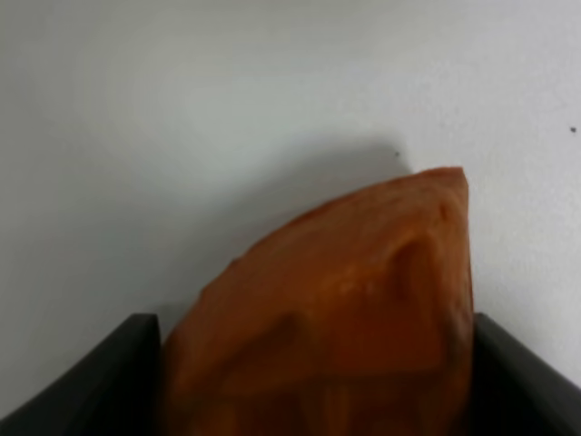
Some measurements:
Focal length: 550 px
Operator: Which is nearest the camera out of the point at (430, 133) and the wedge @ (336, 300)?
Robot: The wedge @ (336, 300)
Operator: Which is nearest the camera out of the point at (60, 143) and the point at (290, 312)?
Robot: The point at (290, 312)
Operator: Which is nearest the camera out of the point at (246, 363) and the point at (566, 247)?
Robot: The point at (246, 363)
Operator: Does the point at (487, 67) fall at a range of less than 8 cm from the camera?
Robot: No
